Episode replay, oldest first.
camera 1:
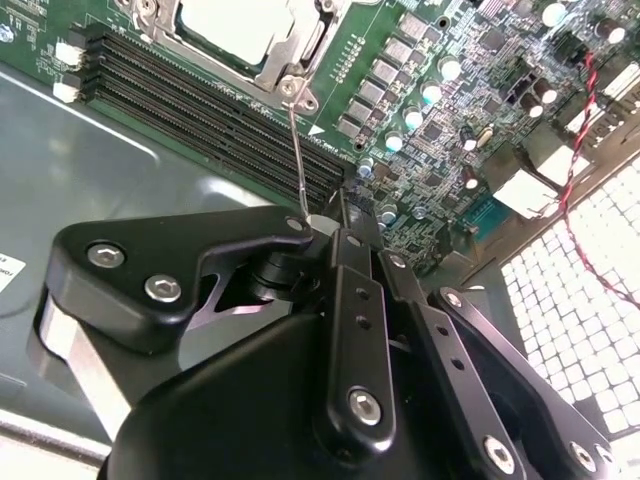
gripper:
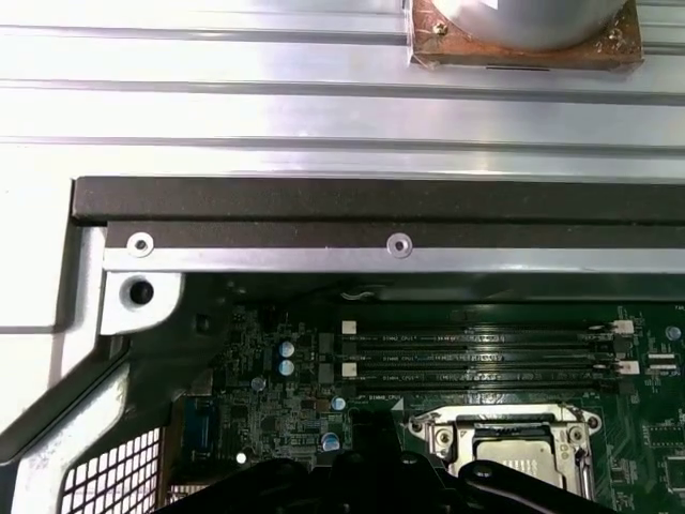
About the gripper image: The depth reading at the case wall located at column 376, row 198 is 83 millimetres.
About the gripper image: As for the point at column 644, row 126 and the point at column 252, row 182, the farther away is the point at column 644, row 126.
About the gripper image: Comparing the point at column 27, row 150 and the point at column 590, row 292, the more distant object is the point at column 27, row 150.
